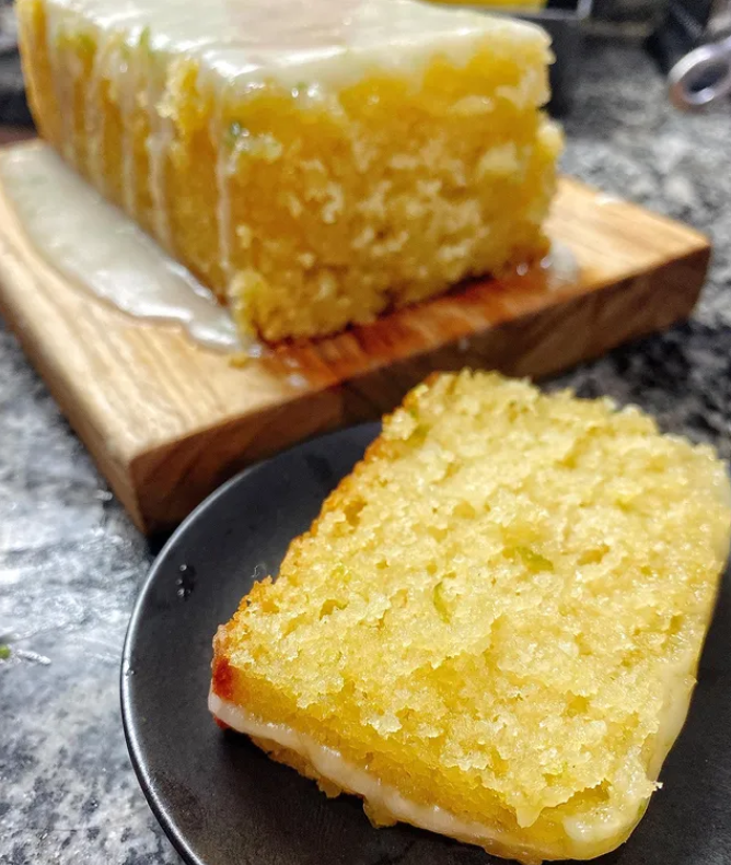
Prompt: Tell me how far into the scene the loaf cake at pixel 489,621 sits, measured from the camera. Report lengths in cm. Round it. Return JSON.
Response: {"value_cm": 22}

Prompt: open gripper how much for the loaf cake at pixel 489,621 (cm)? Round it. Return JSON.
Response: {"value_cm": 9}

